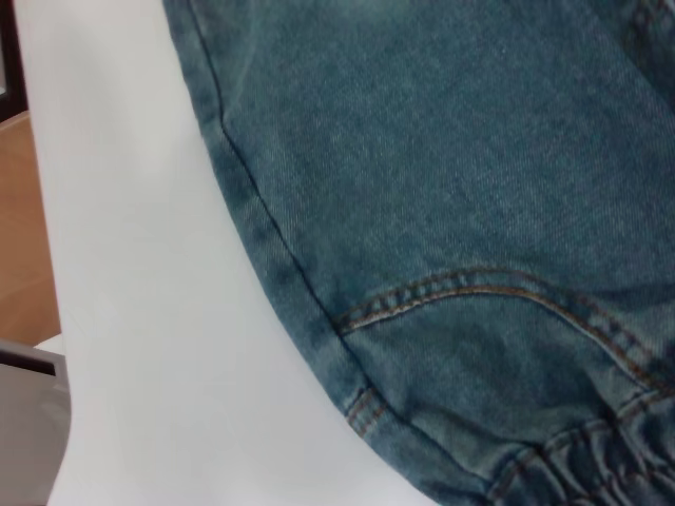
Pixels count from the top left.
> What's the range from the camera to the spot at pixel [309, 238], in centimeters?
Somewhere near 29.0 centimeters.
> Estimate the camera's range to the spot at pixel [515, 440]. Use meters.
It's roughly 0.247 meters from the lens.
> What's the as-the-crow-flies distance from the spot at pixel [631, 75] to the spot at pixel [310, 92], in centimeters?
About 13.7 centimeters.
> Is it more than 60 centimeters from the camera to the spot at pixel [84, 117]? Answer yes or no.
no
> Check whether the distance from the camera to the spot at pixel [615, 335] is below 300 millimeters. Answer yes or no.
yes
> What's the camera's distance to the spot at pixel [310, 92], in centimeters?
I'd estimate 29.8 centimeters.
